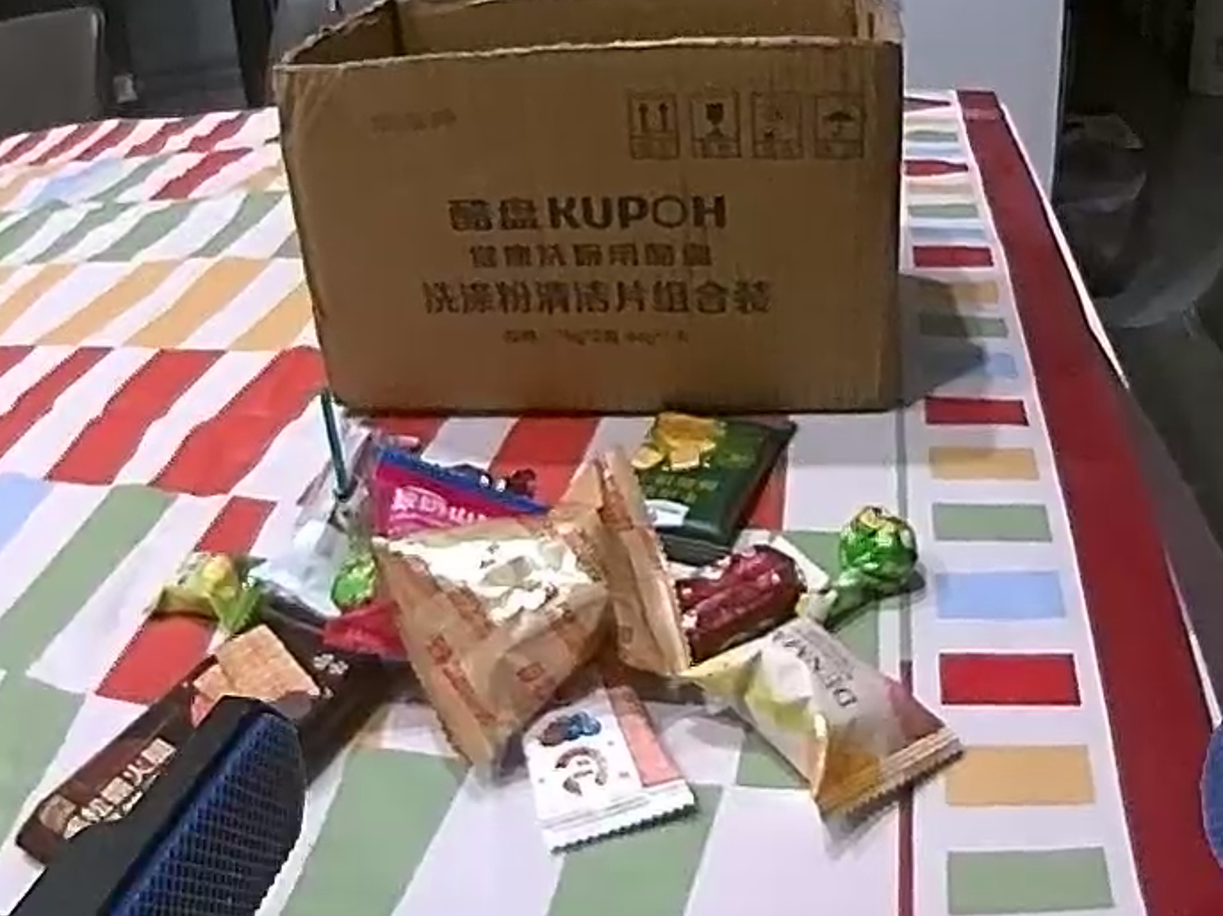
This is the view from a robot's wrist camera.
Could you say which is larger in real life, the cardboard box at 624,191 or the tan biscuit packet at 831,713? cardboard box
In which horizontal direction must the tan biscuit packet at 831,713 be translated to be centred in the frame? left
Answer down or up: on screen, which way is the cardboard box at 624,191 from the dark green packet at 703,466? up
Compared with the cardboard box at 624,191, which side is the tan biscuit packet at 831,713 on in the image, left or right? right
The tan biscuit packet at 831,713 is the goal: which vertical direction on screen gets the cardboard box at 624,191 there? down
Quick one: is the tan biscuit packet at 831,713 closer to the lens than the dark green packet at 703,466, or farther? closer
